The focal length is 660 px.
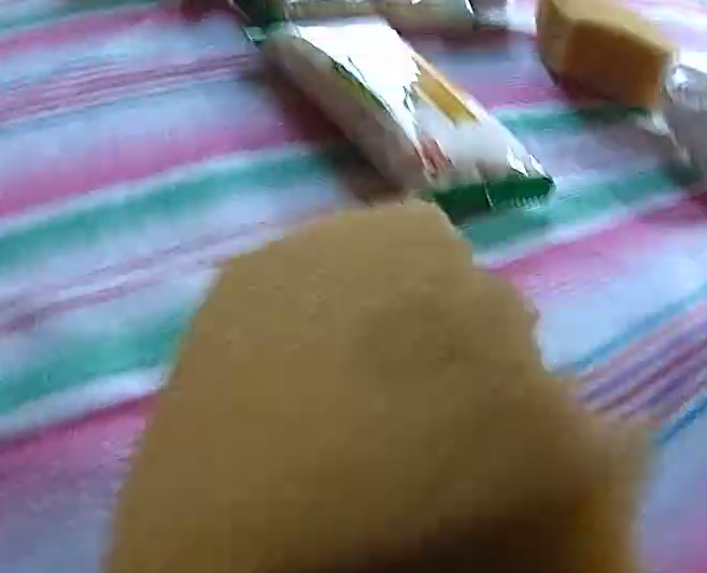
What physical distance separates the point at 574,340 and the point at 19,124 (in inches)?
7.30

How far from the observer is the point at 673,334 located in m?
0.193

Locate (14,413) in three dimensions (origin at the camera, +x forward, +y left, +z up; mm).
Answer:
(129, 74, -26)

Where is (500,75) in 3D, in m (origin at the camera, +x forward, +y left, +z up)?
(0.285, -0.066, 0.097)

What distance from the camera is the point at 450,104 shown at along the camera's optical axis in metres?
0.214

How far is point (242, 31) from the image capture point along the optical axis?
25.9 centimetres

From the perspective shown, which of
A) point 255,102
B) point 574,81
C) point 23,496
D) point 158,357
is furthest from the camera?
point 574,81

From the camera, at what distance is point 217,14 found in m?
0.265

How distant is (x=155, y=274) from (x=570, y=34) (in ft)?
0.731

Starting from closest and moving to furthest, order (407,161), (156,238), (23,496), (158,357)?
1. (23,496)
2. (158,357)
3. (156,238)
4. (407,161)

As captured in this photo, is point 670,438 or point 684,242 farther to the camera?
point 684,242

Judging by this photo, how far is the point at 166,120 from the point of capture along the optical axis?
0.208 meters

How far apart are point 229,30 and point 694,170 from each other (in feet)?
0.698

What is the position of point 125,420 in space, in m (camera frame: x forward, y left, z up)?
(0.135, 0.049, -0.028)

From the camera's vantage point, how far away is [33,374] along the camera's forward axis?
5.38 inches

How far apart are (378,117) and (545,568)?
0.571 ft

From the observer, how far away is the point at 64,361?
5.54 inches

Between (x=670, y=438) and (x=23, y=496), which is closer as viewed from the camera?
(x=23, y=496)

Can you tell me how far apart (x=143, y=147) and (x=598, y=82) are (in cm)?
21.1

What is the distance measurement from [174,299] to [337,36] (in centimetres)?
13.0

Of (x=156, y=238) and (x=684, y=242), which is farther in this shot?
(x=684, y=242)

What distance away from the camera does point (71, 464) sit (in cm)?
12.5

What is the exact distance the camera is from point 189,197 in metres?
0.186
